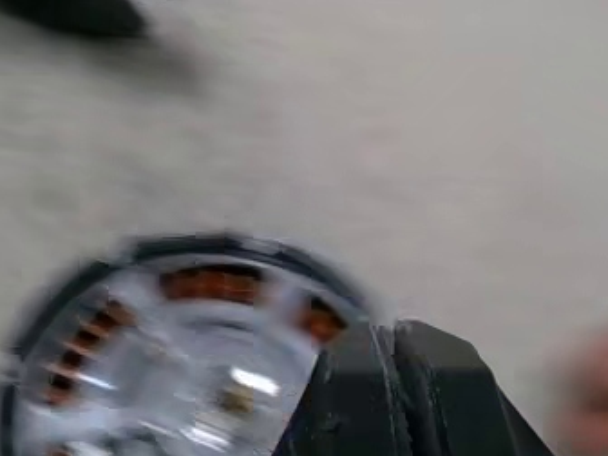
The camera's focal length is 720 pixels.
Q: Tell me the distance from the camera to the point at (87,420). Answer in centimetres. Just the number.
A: 14.4
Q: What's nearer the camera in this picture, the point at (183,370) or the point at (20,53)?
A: point at (183,370)
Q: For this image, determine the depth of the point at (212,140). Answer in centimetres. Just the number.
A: 21.8
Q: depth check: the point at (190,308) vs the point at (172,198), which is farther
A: point at (172,198)
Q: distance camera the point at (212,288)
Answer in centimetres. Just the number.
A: 16.9
